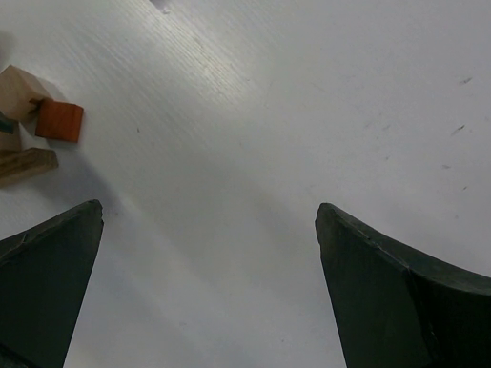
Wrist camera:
If this image is rotated 90 degrees counterclockwise, would the tan block at (17, 93) end up below or above the gripper?
=> Below.
Should a rope on the reddish-brown block at (59, 118) be pulled leftwards to centre it in the frame?
=> No.
